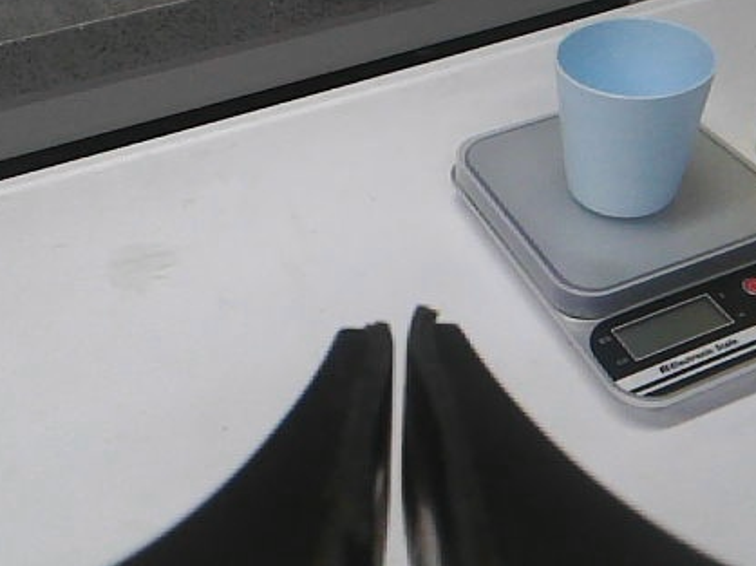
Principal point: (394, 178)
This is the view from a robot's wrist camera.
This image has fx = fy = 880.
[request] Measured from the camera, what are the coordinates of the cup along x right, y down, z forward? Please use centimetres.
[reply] (11.1, -2.7, 40.9)
